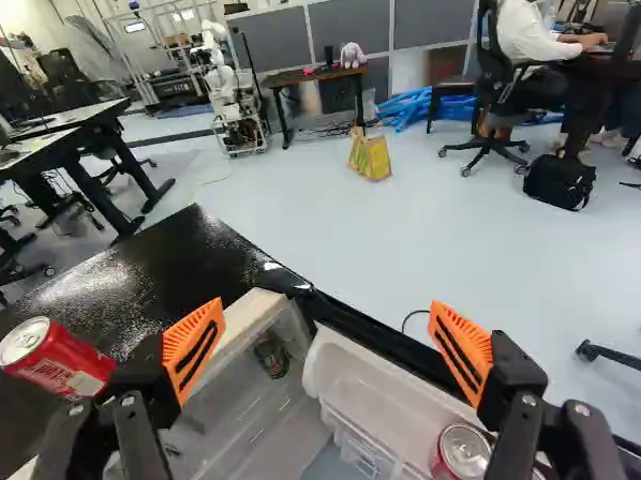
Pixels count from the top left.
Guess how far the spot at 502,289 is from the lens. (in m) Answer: I'd say 1.22 m.
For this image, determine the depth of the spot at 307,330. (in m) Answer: I'd estimate 0.46 m.
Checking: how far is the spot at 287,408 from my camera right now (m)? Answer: I'd say 0.77 m.
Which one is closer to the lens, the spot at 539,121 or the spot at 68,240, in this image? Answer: Closer: the spot at 68,240
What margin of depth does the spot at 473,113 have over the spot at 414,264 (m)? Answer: Something like 1.10 m.
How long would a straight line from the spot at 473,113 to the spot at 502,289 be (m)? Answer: Estimated: 2.08 m.
